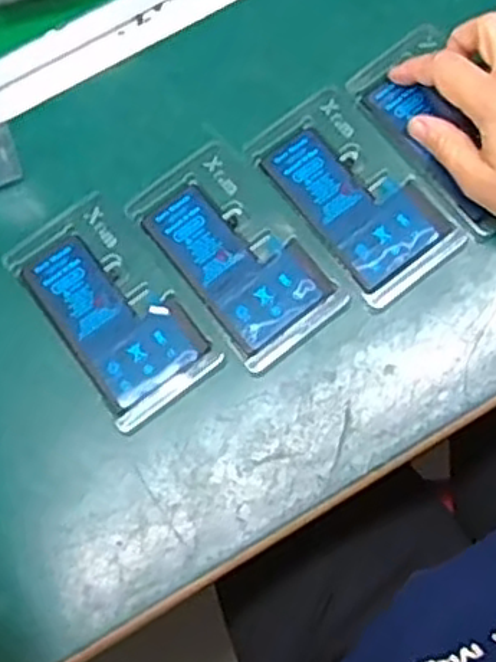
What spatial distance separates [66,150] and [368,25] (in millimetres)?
206

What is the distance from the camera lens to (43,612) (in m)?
0.462

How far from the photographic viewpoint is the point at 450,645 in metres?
0.292

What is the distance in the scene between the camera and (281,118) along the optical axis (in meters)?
0.515

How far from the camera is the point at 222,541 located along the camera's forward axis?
463 mm

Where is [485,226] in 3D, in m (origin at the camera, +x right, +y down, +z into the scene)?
(0.137, -0.061, 0.487)

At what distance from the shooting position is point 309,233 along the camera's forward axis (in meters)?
0.495

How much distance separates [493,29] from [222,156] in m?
0.170

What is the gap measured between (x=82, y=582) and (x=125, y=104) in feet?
0.932

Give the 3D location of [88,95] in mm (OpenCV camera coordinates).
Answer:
(-100, -148, 539)

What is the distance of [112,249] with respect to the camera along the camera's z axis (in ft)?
1.631

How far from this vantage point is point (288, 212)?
0.498 meters

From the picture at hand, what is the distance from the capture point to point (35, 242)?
50.3 centimetres

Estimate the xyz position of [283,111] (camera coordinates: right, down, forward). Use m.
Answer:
(0.022, -0.134, 0.516)

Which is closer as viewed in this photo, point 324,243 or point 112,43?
point 324,243

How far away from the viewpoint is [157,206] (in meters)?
0.504

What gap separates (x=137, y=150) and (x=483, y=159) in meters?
0.205

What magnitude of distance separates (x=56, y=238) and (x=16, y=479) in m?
0.139

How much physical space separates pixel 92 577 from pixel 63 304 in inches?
5.96

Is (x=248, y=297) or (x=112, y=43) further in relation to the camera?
(x=112, y=43)
